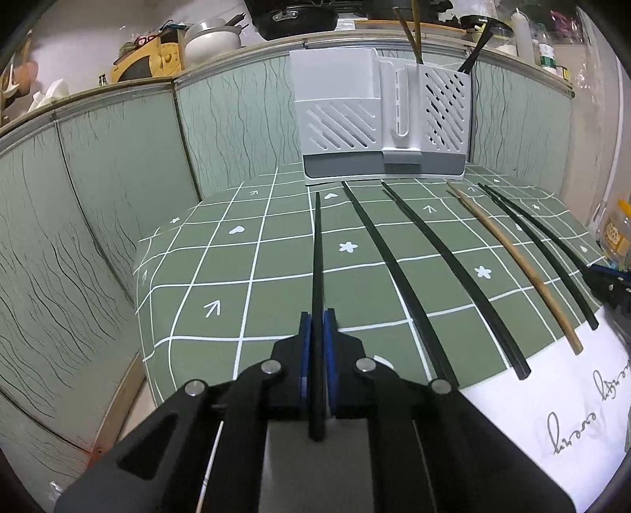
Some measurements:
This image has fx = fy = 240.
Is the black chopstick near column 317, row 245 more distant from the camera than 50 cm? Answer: no
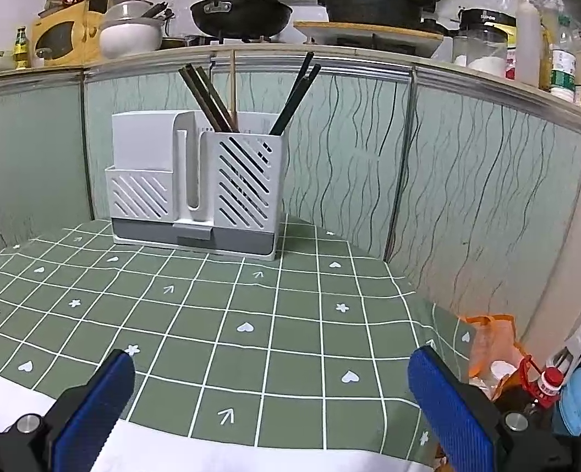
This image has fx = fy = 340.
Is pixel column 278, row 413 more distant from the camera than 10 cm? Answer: yes
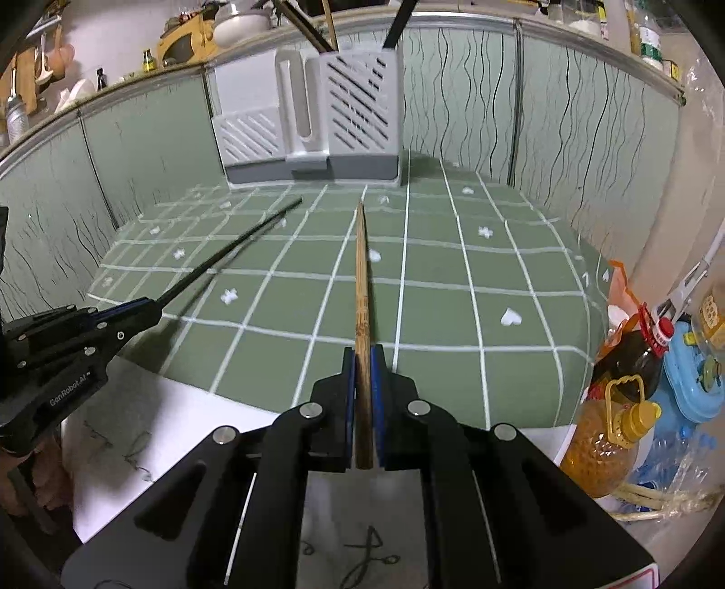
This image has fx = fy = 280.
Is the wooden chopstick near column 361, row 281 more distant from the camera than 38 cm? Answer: no
